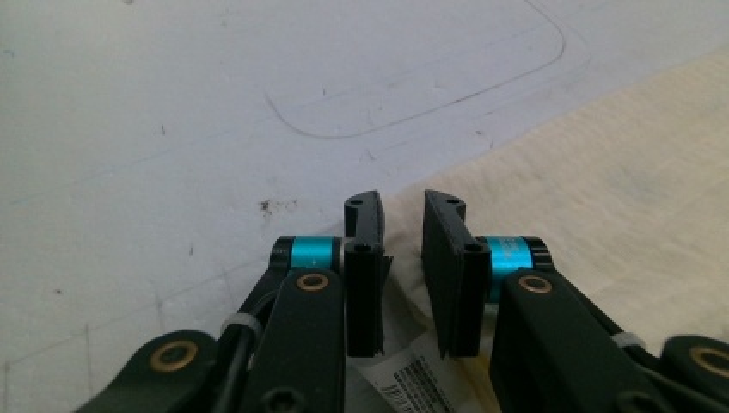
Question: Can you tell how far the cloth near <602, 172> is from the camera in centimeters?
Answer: 13.5 centimeters

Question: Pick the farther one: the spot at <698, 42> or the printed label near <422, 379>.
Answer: the spot at <698, 42>

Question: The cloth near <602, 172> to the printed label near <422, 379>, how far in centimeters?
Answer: 10.4 centimeters

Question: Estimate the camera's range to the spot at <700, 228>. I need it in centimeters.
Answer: 12.3 centimeters

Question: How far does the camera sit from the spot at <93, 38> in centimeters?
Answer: 17.7 centimeters

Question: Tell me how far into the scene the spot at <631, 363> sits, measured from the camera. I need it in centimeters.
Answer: 5.1 centimeters

